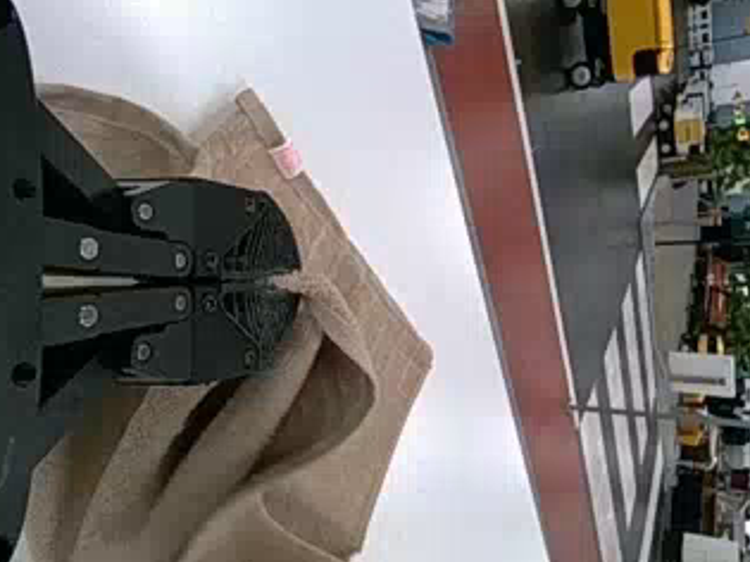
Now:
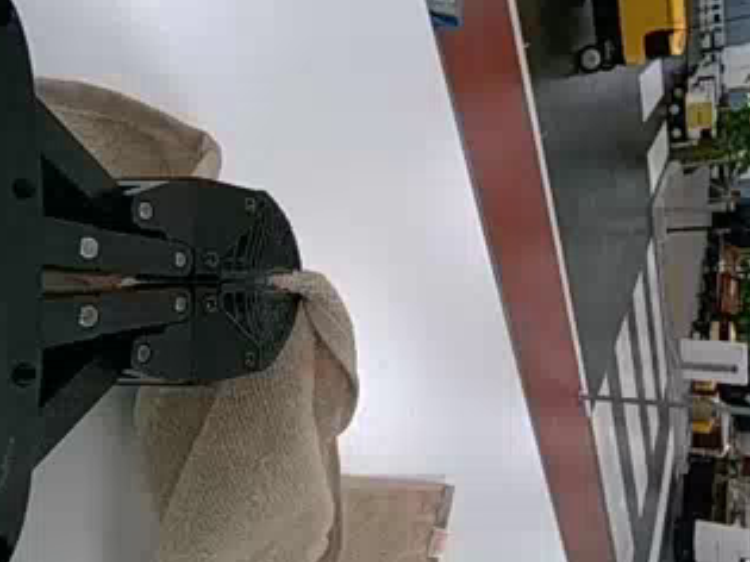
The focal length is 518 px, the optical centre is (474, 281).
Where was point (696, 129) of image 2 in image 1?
[684, 145]
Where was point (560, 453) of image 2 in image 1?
[548, 464]
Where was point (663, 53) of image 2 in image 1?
[651, 71]
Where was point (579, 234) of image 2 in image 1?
[569, 247]
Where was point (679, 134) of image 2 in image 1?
[668, 149]
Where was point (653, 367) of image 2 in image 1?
[642, 379]
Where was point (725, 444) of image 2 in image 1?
[712, 456]
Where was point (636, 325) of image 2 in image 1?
[625, 336]
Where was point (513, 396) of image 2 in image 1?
[498, 401]
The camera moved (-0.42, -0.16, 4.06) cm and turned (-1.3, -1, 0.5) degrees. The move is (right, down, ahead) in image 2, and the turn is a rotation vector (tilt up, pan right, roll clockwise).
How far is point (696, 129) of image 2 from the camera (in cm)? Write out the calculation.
In image 1: (684, 145)
Lens distortion: small
With the camera's turn undone = (684, 145) rotated by (1.3, 1, -0.5) degrees = (695, 129)
Shift in x = 695 − 696 = -1 px, too small to triangulate
Depth by eye ≈ 825.4 cm
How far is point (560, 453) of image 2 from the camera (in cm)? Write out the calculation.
In image 1: (548, 464)
Lens distortion: small
With the camera's turn undone = (548, 464) rotated by (1.3, 1, -0.5) degrees = (558, 451)
Shift in x = 558 − 560 = -2 px, too small to triangulate
Depth by eye ≈ 332.8 cm
